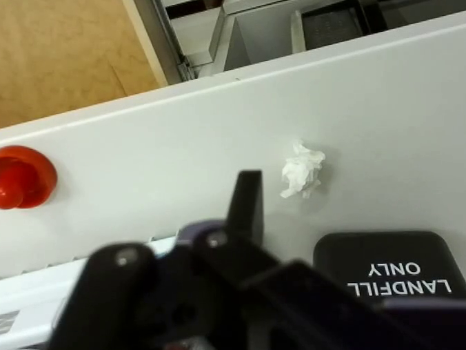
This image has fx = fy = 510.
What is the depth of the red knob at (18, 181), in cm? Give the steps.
Physical size ≈ 6.8 cm
Edge pixels: (17, 145), (20, 207)
Size in pixels = sqrt((20 - 17)^2 + (207 - 145)^2) = 62 px
Depth = focal length * physical size / size in pixels = 510 * 6.8 / 62 = 55.9 cm
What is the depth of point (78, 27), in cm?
66.7
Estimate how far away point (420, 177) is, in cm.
61.7
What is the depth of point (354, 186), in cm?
61.6
